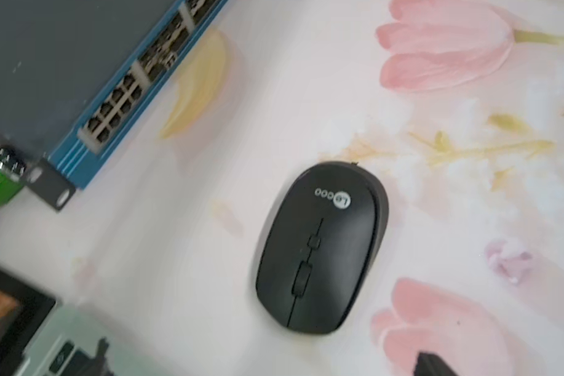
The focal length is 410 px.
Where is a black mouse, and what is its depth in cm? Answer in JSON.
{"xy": [323, 242], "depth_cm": 22.5}
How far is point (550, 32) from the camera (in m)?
0.302
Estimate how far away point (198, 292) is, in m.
0.254
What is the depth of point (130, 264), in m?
0.274
